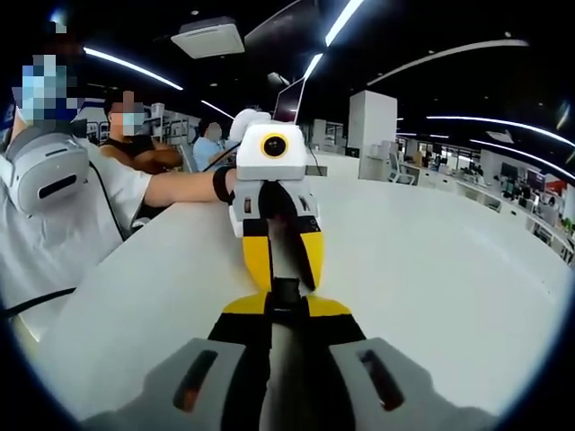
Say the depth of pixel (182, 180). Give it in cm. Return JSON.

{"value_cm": 32.6}

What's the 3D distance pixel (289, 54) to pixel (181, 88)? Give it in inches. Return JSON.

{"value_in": 113.7}

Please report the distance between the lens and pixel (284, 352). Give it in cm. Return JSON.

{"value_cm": 9.4}

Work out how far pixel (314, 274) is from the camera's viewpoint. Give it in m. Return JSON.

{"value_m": 0.154}

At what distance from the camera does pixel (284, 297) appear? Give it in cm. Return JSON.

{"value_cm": 13.1}

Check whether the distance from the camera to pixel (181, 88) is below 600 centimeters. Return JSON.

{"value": true}

